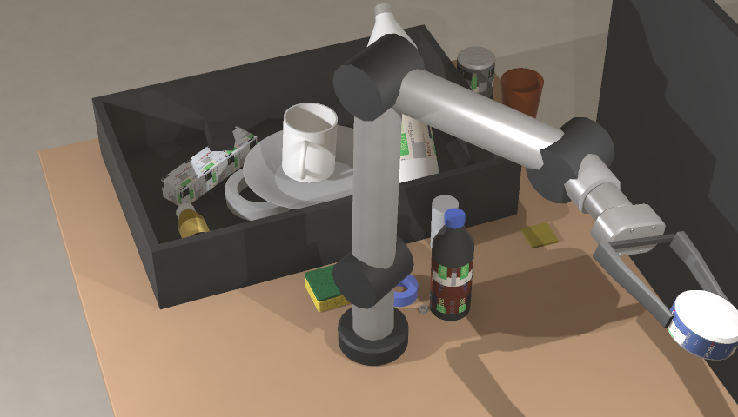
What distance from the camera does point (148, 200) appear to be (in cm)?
228.3

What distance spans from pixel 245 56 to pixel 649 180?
1.440m

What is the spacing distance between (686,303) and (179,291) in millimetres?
835

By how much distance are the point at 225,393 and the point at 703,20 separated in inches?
40.69

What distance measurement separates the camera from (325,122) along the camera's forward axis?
2.266 m

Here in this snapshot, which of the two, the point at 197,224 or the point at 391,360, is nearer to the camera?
the point at 391,360

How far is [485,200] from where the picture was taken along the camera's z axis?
2.210 m

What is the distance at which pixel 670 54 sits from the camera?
2475 mm

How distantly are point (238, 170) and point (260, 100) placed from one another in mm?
171

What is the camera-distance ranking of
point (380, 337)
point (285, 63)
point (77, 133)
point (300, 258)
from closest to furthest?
1. point (380, 337)
2. point (300, 258)
3. point (285, 63)
4. point (77, 133)

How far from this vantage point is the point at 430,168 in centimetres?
217.4

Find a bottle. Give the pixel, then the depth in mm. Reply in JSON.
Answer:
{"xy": [452, 268], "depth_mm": 2008}

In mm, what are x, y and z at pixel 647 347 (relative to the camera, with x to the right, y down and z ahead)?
(411, 206, 2040)

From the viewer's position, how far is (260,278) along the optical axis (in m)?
2.136

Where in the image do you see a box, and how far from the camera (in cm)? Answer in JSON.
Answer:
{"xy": [206, 169], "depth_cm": 227.8}

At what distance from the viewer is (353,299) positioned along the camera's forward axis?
6.378 feet

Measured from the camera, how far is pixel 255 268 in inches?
83.42

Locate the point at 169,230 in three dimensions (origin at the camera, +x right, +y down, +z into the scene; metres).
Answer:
(-0.322, 0.036, 2.228)

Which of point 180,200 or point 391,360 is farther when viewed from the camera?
point 180,200
